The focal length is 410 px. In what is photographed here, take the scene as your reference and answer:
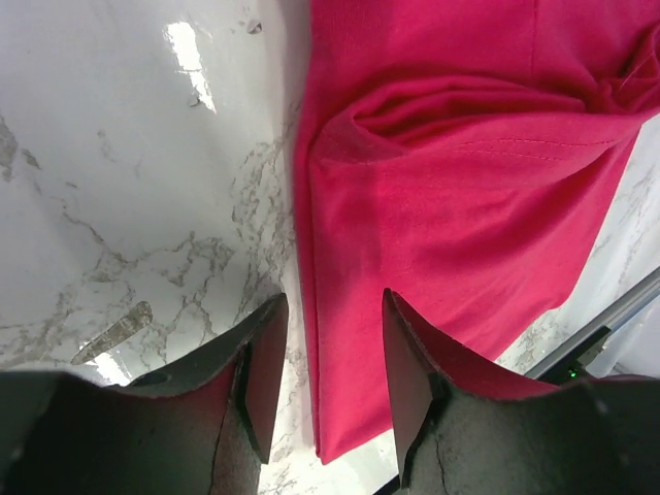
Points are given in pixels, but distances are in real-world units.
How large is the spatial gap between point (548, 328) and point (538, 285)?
15.3cm

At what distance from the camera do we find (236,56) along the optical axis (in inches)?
3.81

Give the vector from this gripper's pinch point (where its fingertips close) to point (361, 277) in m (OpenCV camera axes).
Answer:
(0.012, -0.007, 0.008)

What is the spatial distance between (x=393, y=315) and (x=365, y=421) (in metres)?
0.133

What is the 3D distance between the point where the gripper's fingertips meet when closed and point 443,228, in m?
0.056

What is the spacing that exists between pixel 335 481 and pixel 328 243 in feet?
0.716

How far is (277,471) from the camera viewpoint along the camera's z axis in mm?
225

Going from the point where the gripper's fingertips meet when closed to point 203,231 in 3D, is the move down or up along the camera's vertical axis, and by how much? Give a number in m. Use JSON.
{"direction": "up", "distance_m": 0.024}

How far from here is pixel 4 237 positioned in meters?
0.089

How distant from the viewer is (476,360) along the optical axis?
8.5 centimetres

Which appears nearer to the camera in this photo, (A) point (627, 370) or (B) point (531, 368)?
(B) point (531, 368)

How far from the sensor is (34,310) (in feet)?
0.334

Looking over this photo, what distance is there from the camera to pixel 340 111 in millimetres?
115

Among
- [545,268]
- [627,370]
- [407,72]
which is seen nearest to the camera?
[407,72]

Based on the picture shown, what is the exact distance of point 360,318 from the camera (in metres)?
0.172

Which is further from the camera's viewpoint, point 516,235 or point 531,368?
point 531,368

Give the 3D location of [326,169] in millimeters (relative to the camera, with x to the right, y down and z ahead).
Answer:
(-3, -24, 123)

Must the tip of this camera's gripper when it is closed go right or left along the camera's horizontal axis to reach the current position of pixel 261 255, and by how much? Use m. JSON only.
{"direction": "left", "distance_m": 0.023}

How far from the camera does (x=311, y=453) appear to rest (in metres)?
0.237

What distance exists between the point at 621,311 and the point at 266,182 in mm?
604

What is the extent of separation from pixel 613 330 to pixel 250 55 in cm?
63.2

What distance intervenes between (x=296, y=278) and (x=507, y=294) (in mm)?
141

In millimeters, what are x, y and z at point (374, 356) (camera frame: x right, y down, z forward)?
(19, 52, 196)

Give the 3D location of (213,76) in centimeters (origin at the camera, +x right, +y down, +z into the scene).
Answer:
(-2.9, -4.1, 9.6)

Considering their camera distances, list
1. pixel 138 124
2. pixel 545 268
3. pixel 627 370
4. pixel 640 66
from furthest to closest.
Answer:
1. pixel 627 370
2. pixel 545 268
3. pixel 640 66
4. pixel 138 124

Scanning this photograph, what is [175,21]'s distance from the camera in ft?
0.282

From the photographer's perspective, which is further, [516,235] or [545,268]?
[545,268]
